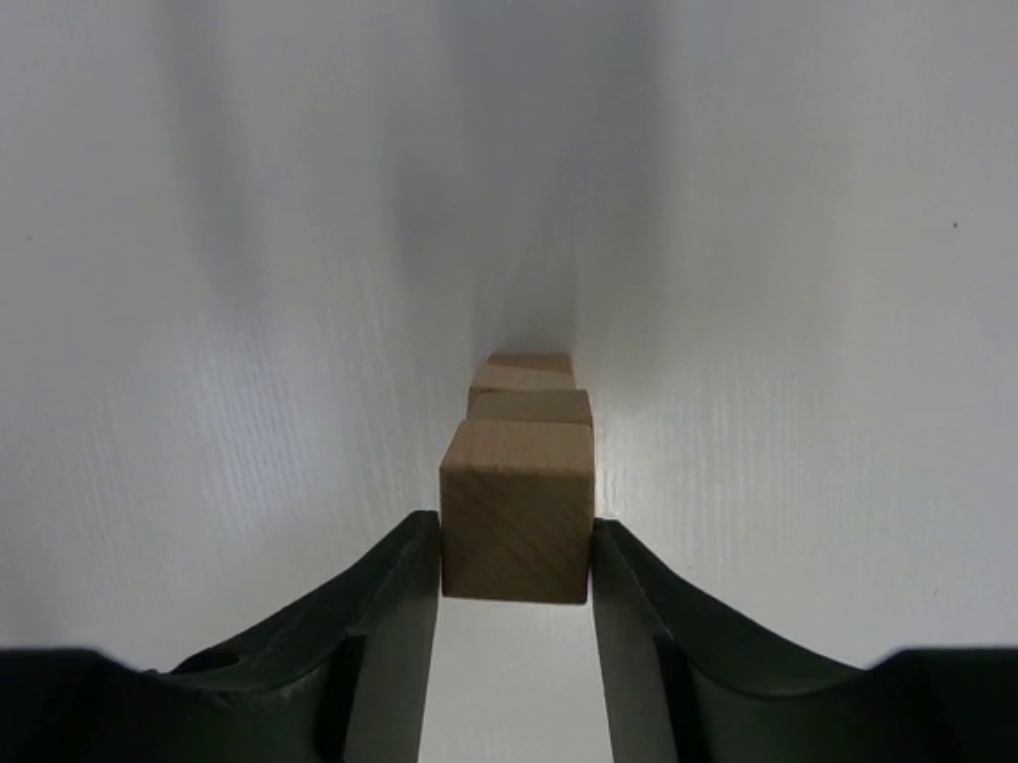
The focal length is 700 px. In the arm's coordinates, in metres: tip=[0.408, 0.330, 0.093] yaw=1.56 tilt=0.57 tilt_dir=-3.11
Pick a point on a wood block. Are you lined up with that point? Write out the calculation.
Wood block: pixel (518, 481)
Going straight down, the gripper lands at: (508, 537)
Gap right in the image: about 0.003 m
Gap up in the image: about 0.016 m
Image right, in the arm's axes = (cos(yaw), sin(yaw)) = (cos(1.56), sin(1.56)) = (0.011, 1.000)
Image up, in the arm's axes = (-sin(yaw), cos(yaw)) = (-1.000, 0.011)
Move = gap right * image right + gap up * image up = 0.003 * (0.011, 1.000) + 0.016 * (-1.000, 0.011) = (-0.016, 0.003) m
Goal = tip + move = (0.408, 0.330) + (-0.016, 0.003) = (0.392, 0.333) m
Distance to move = sqrt((-0.016)^2 + 0.003^2) = 0.016 m
Lined up (within 0.02 m)? 0.016 < 0.02, so yes
